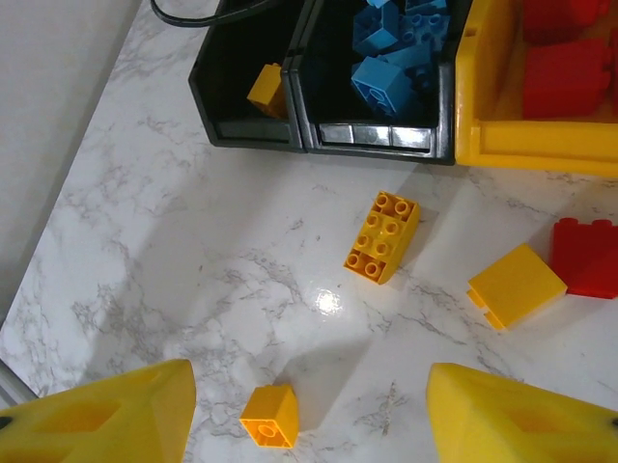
**Question:** Ranking the objects by how close they appear to the image's bottom edge, closest first, does the studded yellow brick at (518, 285) rank above the rectangular light blue lego at (377, 24)?
**Answer:** yes

**Question:** Which direction should the rectangular light blue lego at (377, 24) be nudged, left or right, to bring it sideways toward the studded yellow brick at (518, 285) in the picture?
**Answer:** right

**Question:** If someone looked at this image through the back of the sheet, on which side of the studded yellow brick at (518, 285) would they see the rectangular light blue lego at (377, 24), left or right?
**Answer:** right

